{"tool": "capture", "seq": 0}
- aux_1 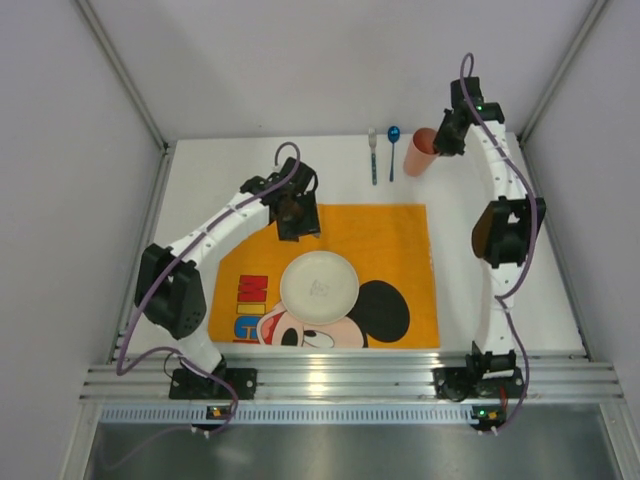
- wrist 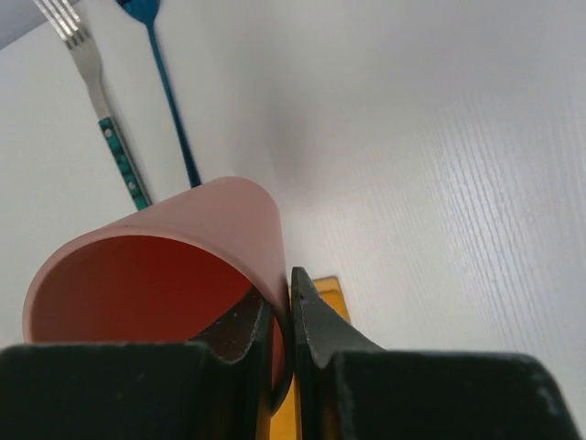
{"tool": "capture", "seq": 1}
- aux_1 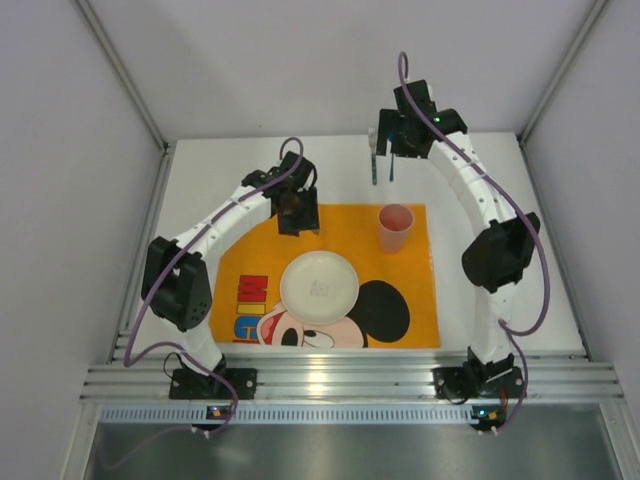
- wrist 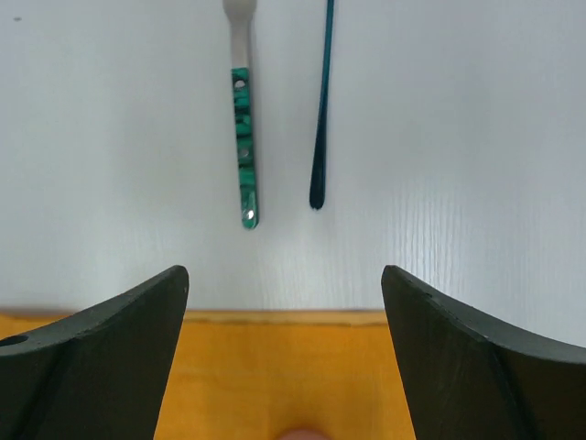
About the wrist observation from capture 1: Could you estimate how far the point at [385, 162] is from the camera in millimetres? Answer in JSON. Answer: {"value_mm": 265}
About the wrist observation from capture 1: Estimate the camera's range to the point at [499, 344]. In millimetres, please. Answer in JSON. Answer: {"value_mm": 73}
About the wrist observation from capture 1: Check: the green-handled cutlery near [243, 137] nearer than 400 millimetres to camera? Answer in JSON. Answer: {"value": true}
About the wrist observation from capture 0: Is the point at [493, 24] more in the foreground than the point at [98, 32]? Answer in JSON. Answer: {"value": true}
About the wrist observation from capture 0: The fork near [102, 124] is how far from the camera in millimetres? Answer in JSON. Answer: {"value_mm": 299}
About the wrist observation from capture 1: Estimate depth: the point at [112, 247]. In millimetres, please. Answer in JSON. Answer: {"value_mm": 297}
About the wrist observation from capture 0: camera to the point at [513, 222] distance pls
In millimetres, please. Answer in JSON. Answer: {"value_mm": 258}
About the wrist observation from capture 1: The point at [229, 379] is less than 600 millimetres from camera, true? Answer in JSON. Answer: {"value": true}
